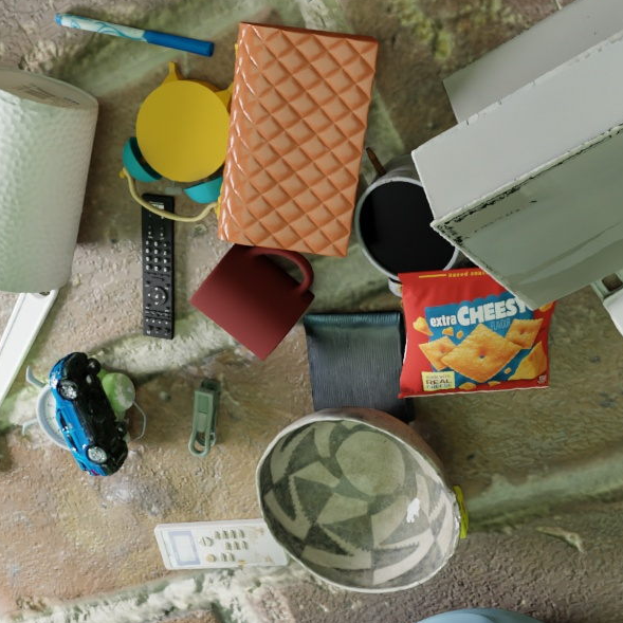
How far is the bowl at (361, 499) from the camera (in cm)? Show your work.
Edge pixels: (258, 499), (460, 499)
True size: about 17.8 cm
Size in the image = 460 - 258 = 202 px
Focal length: about 970 px
Distance = focal length * true size / size in the image = 970 * 17.8 / 202 = 85.5 cm
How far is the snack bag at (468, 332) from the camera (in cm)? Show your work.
Edge pixels: (402, 306), (555, 306)
True size: about 12.5 cm
Size in the image = 555 - 402 = 153 px
Distance = focal length * true size / size in the image = 970 * 12.5 / 153 = 79.2 cm
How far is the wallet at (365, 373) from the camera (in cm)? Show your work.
Edge pixels: (303, 317), (414, 419)
True size: about 13.4 cm
Size in the image = sqrt((414 - 303)^2 + (419 - 317)^2) = 151 px
Distance = focal length * true size / size in the image = 970 * 13.4 / 151 = 86.1 cm
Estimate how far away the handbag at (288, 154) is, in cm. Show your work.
Edge pixels: (308, 29), (282, 249)
True size: about 17.8 cm
Size in the image = sqrt((308 - 282)^2 + (249 - 29)^2) = 222 px
Distance = focal length * true size / size in the image = 970 * 17.8 / 222 = 77.8 cm
